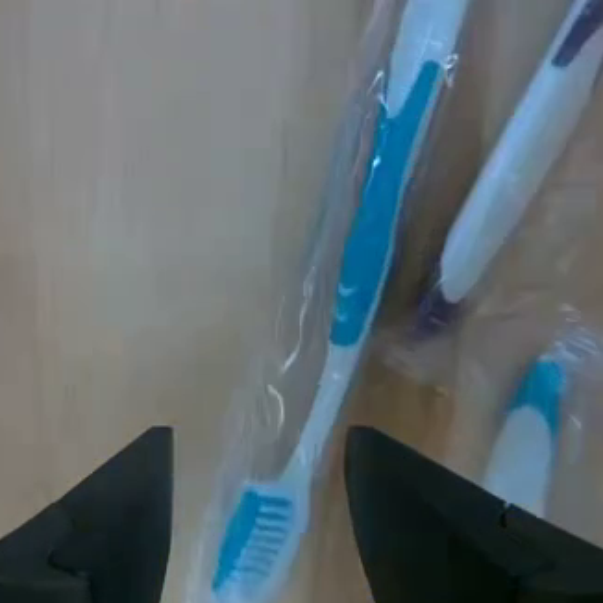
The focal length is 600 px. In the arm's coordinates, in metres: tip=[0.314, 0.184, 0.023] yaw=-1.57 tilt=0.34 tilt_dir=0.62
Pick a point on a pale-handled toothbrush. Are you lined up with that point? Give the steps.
Pale-handled toothbrush: at (516, 479)
Where the gripper would land: (285, 410)
Offset right in the picture ≈ 0.052 m
Offset up in the picture ≈ -0.015 m
Picture right, in the arm's axes = (cos(yaw), sin(yaw)) = (cos(-1.57), sin(-1.57)) = (0.001, -1.000)
Picture up, in the arm's axes = (-sin(yaw), cos(yaw)) = (1.000, 0.001)
Move = offset right × picture right + offset up × picture up = 0.052 × (0.001, -1.000) + (-0.015) × (1.000, 0.001) = (-0.015, -0.052) m
Target = tip + move = (0.314, 0.184) + (-0.015, -0.052) = (0.299, 0.132) m
Length of the move = √((-0.015)² + (-0.052)²) = 0.054 m
Lined up (within 0.02 m)? 0.054 ≥ 0.02, so no
